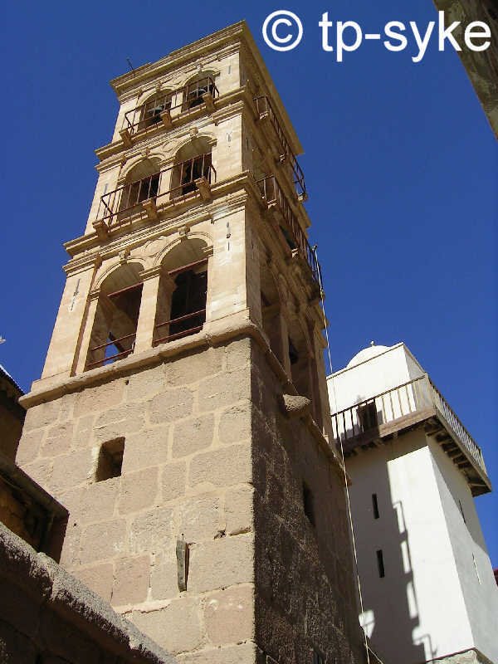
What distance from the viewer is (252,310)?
9430 mm

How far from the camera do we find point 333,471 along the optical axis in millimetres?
10430

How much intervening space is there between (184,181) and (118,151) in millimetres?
1861

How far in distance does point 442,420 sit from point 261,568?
9348 mm

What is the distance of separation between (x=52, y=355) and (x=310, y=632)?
5583 millimetres

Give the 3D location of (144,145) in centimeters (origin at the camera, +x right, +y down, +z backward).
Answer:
(-225, -400, -1495)

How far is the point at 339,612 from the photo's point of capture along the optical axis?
8531mm

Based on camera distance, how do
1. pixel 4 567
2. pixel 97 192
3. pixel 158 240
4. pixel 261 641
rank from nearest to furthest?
pixel 4 567 → pixel 261 641 → pixel 158 240 → pixel 97 192

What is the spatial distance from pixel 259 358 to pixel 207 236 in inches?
124

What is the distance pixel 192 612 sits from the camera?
6391 millimetres

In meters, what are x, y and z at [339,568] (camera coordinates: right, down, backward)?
(1.18, 3.11, -9.14)

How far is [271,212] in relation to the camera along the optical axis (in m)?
12.0

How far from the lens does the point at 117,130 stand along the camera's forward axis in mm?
16297

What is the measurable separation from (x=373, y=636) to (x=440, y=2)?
11430 millimetres

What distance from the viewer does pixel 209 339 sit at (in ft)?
28.8

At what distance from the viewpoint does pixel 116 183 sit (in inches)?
557

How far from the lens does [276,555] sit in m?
7.05

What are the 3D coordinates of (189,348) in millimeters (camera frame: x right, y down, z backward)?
(-756, 206, -8875)

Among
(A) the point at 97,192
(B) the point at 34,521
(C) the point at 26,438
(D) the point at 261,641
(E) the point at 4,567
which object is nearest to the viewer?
(E) the point at 4,567

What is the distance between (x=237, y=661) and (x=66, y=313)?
6870 mm

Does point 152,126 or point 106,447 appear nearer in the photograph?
point 106,447

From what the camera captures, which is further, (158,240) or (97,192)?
(97,192)

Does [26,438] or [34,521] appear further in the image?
[26,438]
